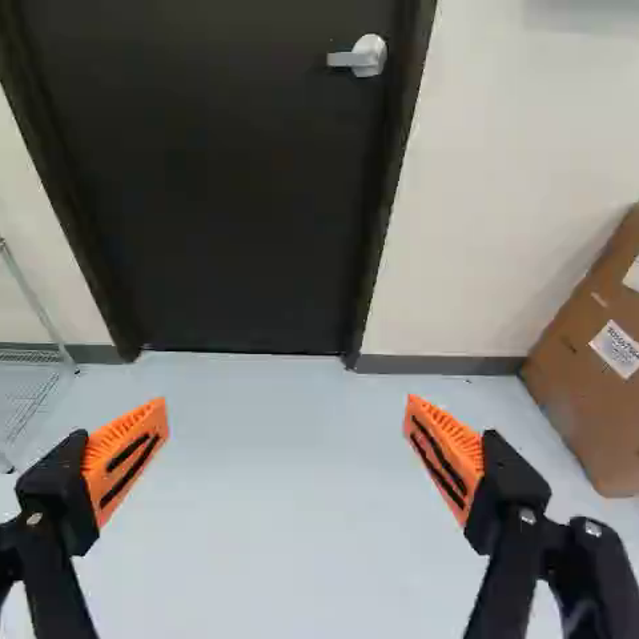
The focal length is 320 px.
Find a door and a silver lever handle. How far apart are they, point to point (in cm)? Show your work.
Door: pixel (212, 175), depth ≈ 97.3 cm
Silver lever handle: pixel (364, 56), depth ≈ 74.4 cm
Gap in the image plane ≈ 44.3 cm
Depth gap = 97.3 - 74.4 = 22.9 cm
Distance = sqrt(gap in the image plane^2 + depth gap^2) = sqrt(44.3^2 + 22.9^2) = 49.9 cm
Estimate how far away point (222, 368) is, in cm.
136.5
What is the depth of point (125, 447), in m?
0.143
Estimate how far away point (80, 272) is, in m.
1.178
